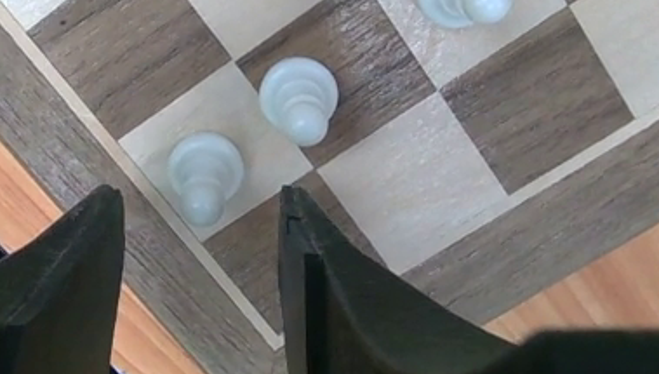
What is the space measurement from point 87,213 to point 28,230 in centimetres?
8.0

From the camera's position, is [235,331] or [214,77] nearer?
[214,77]

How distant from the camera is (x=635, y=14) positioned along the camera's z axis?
6.13 inches

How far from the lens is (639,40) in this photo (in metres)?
0.158

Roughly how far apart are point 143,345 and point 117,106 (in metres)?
0.082

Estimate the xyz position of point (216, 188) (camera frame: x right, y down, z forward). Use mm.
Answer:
(-24, 0, 158)

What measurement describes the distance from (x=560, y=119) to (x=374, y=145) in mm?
39

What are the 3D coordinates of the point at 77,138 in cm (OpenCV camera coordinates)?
(-5.4, -1.0, 15.3)

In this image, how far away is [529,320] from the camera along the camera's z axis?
21.3cm

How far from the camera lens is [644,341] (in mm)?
36

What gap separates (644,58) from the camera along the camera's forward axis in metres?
0.160

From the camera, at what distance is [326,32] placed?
0.150 metres

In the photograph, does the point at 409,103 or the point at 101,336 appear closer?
the point at 101,336

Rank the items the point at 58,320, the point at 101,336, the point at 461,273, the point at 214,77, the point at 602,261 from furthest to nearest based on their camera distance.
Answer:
the point at 602,261, the point at 461,273, the point at 214,77, the point at 101,336, the point at 58,320

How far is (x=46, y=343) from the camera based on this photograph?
84 millimetres

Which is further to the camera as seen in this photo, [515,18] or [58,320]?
[515,18]

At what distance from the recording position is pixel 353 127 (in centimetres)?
15.9

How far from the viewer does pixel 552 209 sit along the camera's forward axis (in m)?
0.172

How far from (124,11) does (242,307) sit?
0.073 meters

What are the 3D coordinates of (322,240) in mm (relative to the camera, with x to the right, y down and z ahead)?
(-1, 8, 112)

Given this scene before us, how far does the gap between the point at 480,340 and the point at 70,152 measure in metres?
0.106

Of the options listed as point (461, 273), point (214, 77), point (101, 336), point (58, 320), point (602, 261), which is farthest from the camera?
point (602, 261)
